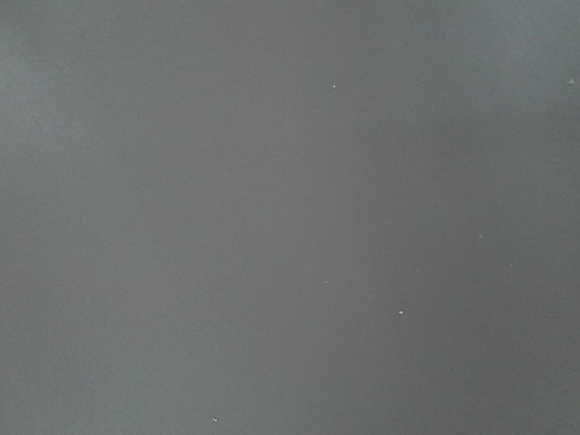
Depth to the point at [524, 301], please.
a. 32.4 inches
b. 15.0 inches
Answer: b
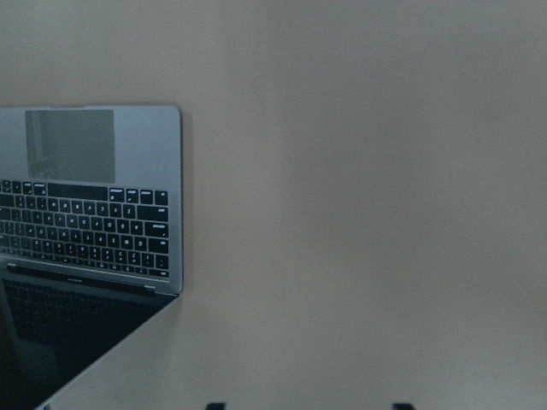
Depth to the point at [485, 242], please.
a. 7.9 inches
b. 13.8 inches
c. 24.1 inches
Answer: b
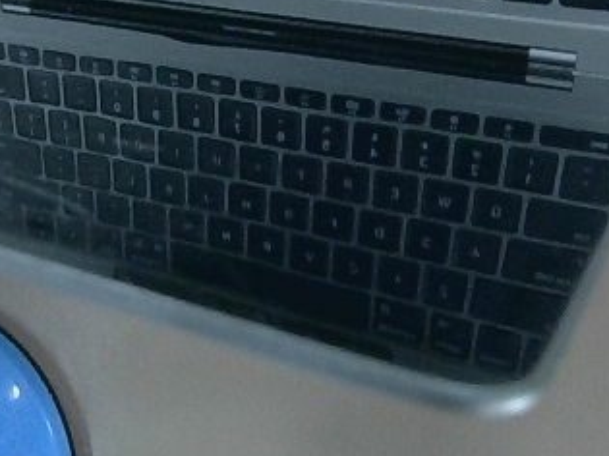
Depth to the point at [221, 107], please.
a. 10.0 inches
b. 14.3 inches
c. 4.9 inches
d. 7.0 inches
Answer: a
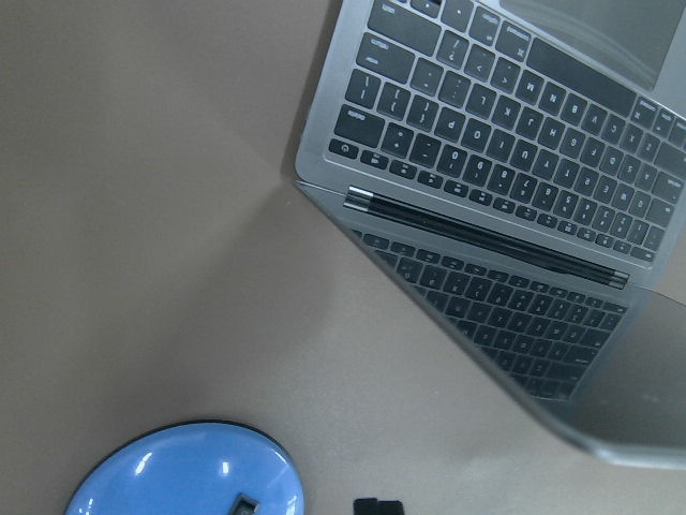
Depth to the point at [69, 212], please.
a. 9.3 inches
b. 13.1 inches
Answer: a
